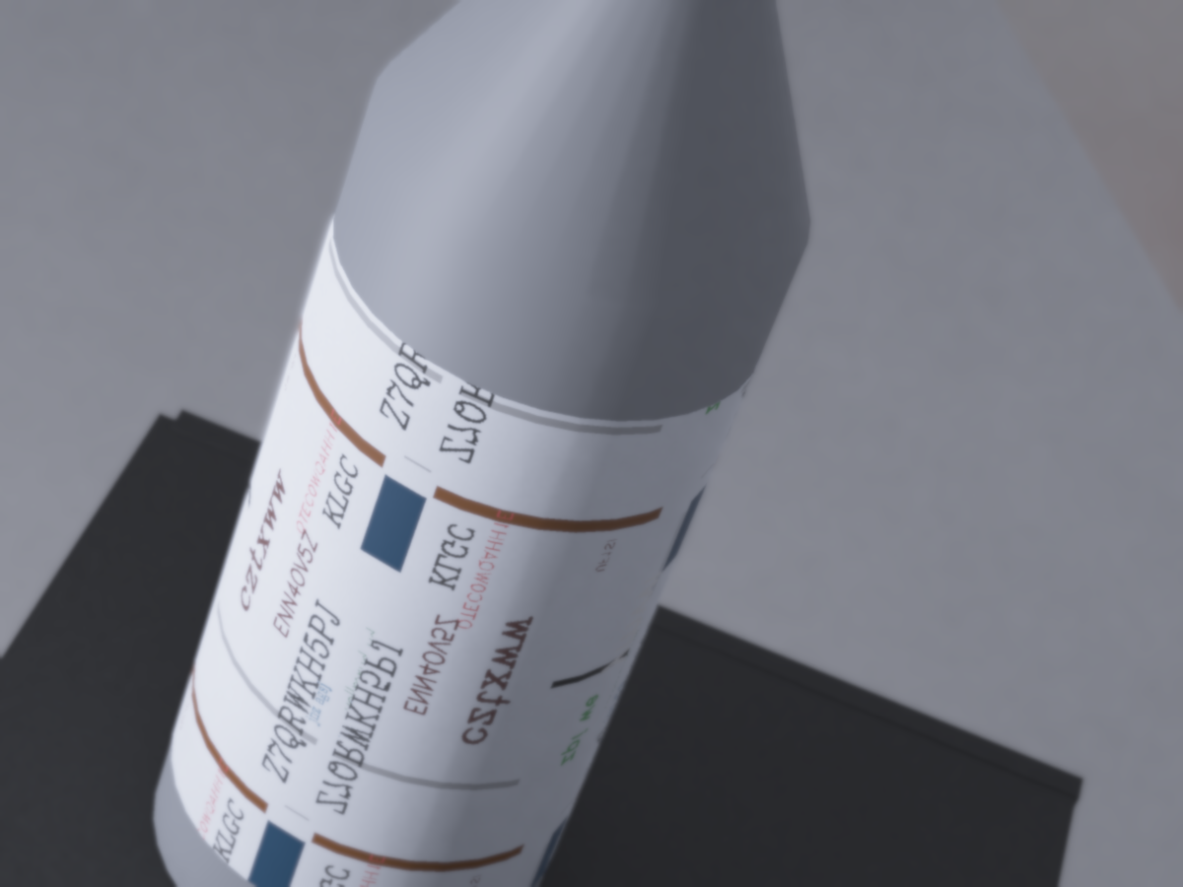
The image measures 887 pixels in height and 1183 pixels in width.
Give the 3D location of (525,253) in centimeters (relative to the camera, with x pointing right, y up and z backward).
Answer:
(-0.9, 2.7, -46.6)

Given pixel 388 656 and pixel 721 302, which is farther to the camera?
pixel 388 656

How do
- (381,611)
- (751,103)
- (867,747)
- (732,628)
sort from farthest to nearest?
(732,628), (867,747), (381,611), (751,103)

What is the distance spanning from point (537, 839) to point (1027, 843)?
127 millimetres

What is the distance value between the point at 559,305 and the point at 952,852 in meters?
0.201

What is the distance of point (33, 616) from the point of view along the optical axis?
60.4cm

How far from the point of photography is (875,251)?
1386 mm

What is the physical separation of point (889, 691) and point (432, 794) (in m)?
0.655

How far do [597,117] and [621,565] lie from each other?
0.258ft

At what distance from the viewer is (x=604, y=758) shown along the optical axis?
62.0cm

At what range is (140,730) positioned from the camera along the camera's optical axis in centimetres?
59.0

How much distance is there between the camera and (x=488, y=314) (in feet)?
1.549

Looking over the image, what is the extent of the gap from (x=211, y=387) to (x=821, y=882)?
612mm

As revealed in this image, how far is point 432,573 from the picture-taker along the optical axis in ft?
1.642

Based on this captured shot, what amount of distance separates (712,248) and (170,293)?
0.771 metres

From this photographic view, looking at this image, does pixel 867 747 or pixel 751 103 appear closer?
pixel 751 103

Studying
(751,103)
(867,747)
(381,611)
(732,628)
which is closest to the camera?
(751,103)

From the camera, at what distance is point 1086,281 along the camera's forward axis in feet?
4.651

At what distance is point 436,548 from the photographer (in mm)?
498

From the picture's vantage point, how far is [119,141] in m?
1.286

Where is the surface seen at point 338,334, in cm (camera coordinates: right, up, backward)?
(-3.8, 1.6, -49.4)

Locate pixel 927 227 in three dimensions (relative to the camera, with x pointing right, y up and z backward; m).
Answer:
(0.144, 0.093, -1.413)
